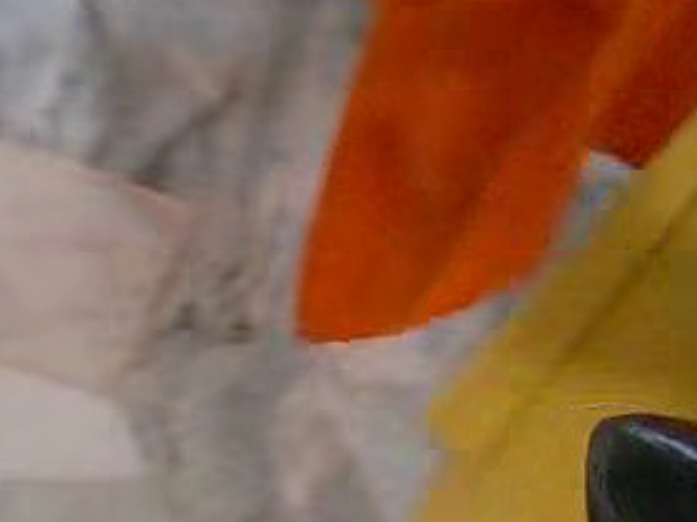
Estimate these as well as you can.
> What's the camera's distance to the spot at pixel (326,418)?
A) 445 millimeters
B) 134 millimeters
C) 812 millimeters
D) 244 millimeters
C
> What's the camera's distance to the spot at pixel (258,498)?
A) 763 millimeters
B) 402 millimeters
A
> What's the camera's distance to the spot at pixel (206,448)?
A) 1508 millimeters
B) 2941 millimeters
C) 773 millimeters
C
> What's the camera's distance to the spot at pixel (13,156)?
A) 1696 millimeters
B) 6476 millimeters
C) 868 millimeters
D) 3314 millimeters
C
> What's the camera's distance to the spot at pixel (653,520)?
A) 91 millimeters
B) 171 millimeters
A
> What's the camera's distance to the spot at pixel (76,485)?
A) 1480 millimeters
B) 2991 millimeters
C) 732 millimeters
C
